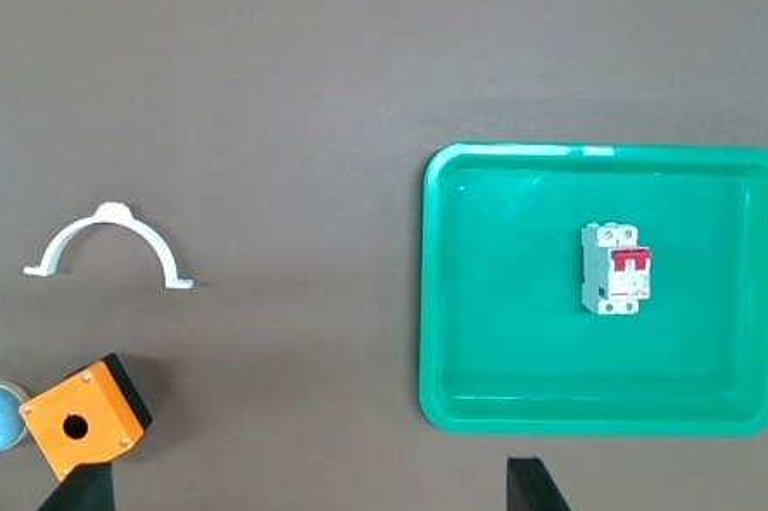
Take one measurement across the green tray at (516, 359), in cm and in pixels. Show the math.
Physical size ≈ 26.3 cm
Edges: (604, 433), (607, 145)
Size in pixels = √((607 − 604)² + (433 − 145)²) = 288 px
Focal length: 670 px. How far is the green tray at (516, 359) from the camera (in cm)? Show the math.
Depth = focal length × physical size / size in pixels = 670 × 26.3 / 288 = 61.2 cm
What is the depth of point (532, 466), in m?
0.139
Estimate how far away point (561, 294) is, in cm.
62.8
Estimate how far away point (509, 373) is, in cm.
63.2
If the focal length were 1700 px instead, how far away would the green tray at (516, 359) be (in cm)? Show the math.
Depth = focal length × physical size / size in pixels = 1700 × 26.3 / 288 = 155.2 cm
